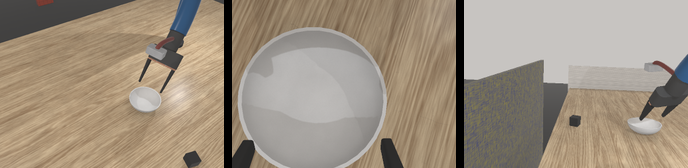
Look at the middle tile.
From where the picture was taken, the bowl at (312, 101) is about 21.4 centimetres away.
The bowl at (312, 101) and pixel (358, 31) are 8.4 centimetres apart.
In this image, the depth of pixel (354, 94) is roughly 21.7 centimetres.
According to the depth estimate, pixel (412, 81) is 23.2 centimetres from the camera.
